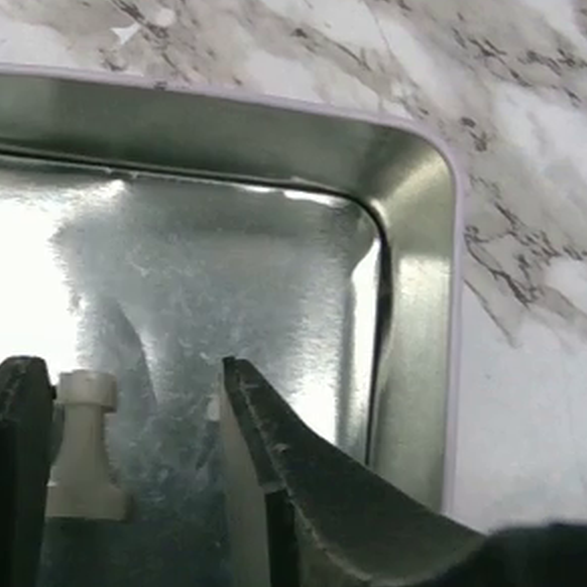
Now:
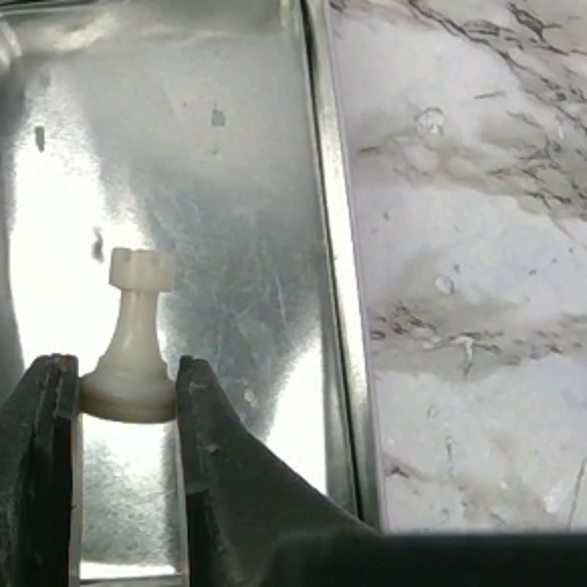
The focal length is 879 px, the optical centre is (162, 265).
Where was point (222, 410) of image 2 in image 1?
on the gripper
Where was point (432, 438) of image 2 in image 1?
out of view
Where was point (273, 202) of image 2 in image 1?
hidden
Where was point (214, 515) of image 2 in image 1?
on the gripper
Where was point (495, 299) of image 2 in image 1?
out of view
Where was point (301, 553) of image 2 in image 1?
on the gripper
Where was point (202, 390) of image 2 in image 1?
on the gripper
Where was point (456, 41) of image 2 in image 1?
out of view
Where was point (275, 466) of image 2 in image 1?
on the gripper
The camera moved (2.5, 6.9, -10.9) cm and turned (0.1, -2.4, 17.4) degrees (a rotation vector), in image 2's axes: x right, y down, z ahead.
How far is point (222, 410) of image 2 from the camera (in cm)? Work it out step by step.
Same point in image 1: it moves with the camera, so can't triangulate
Estimated depth ≈ 11.5 cm
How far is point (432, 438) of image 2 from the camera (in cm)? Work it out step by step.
Same point in image 1: out of view, so can't triangulate
Estimated depth ≈ 26.7 cm
